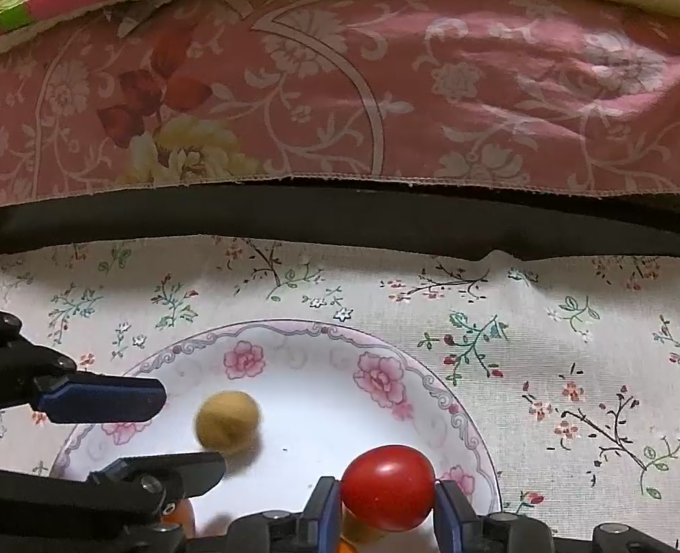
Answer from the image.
Of pixel (180, 402) and pixel (150, 134), the one nearer the lens is pixel (180, 402).
Of pixel (480, 547) and pixel (53, 359), the one nearer the lens is pixel (480, 547).
Of pixel (306, 545) and pixel (32, 20), the one nearer the lens is pixel (306, 545).
